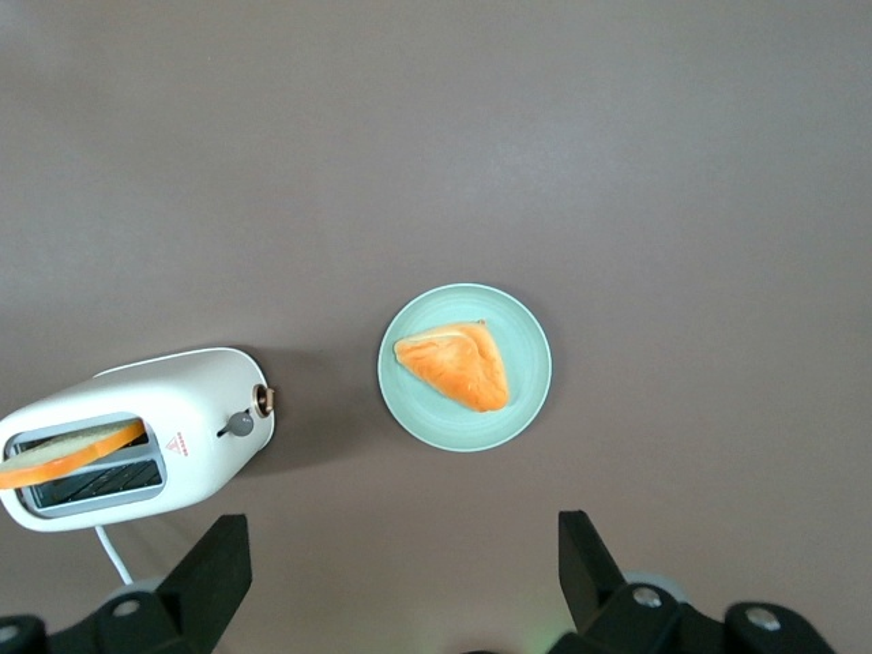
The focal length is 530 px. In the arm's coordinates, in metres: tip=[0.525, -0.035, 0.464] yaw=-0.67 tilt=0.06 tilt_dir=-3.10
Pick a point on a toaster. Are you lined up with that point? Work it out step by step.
Toaster: pixel (131, 454)
Spot straight below the gripper: (452, 308)
Offset right in the image ≈ -0.300 m
Offset up in the image ≈ -0.113 m
Image right, in the arm's axes = (cos(yaw), sin(yaw)) = (cos(-0.67), sin(-0.67)) = (0.784, -0.621)
Image up, in the arm's axes = (-sin(yaw), cos(yaw)) = (0.621, 0.784)
Move = offset right × image right + offset up × image up = -0.300 × (0.784, -0.621) + (-0.113) × (0.621, 0.784) = (-0.305, 0.098) m
Goal = tip + move = (0.525, -0.035) + (-0.305, 0.098) = (0.220, 0.063) m
Distance to move = √((-0.305)² + 0.098²) = 0.320 m
Lined up (within 0.02 m)? 0.320 ≥ 0.02, so no
